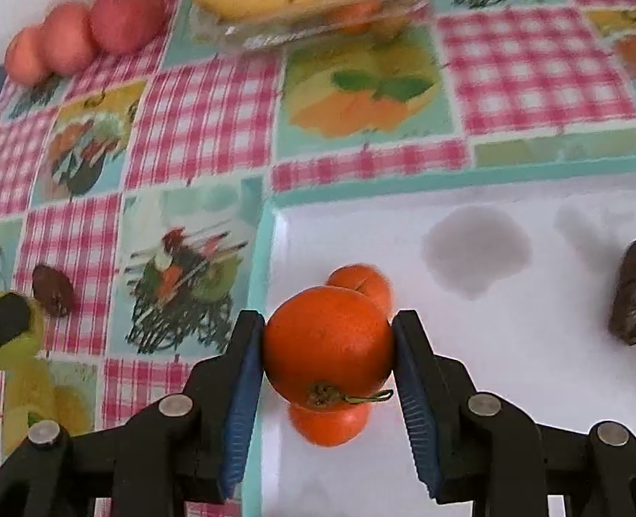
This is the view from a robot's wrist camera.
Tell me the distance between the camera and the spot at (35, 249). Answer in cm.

Close to 32.3 cm.

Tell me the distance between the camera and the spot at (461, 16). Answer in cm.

Close to 28.5 cm.

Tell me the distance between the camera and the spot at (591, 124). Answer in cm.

Close to 22.4 cm.

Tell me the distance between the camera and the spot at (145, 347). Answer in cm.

Close to 26.7 cm.

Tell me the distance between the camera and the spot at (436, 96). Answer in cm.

Close to 26.1 cm.

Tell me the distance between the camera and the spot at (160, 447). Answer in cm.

Close to 6.9 cm.

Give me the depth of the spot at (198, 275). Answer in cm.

27.3 cm.

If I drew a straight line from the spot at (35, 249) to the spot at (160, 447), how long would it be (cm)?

Looks like 33.5 cm.

